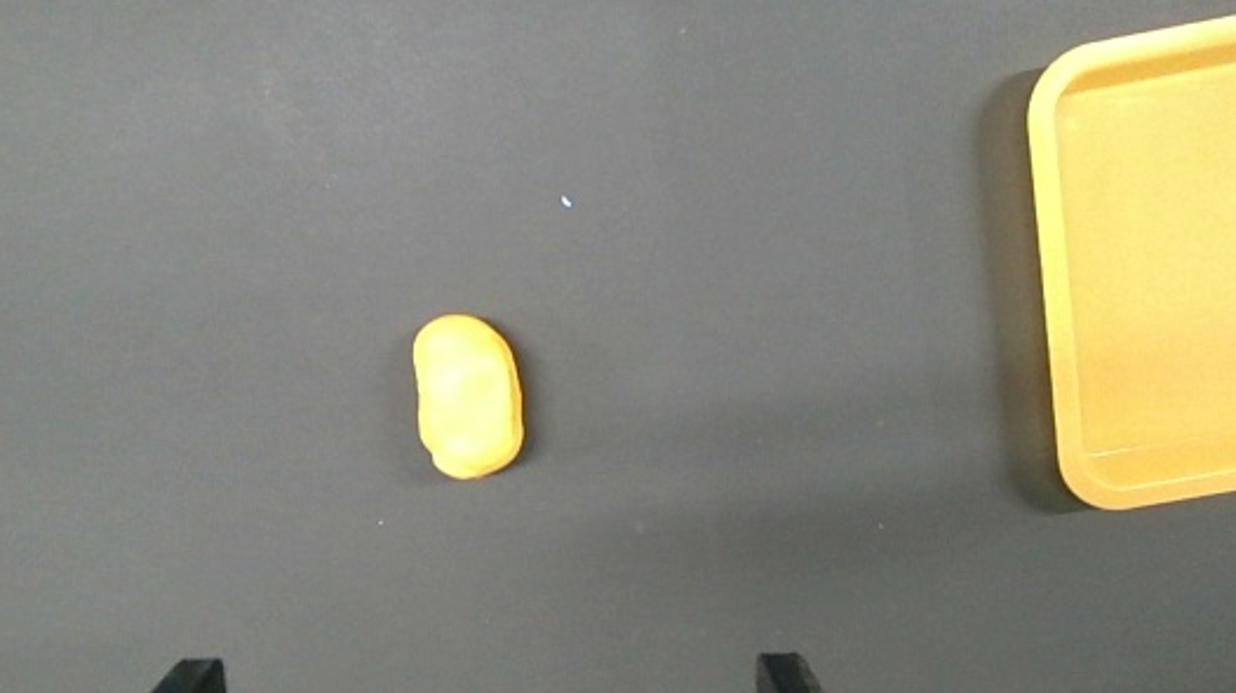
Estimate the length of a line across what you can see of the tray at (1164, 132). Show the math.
Physical size ~ 26.3 cm
Edges: (1163, 31), (1163, 501)
Apparent size = 501 - 31 = 470 px
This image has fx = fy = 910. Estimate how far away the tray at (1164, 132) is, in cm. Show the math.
Distance from the camera = focal length * physical size / apparent size = 910 * 26.3 / 470 = 50.9 cm
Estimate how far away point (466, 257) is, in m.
0.536
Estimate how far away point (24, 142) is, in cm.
52.8
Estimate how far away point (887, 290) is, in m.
0.533
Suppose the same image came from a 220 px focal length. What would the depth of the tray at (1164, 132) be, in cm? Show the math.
Distance from the camera = focal length * physical size / apparent size = 220 * 26.3 / 470 = 12.3 cm
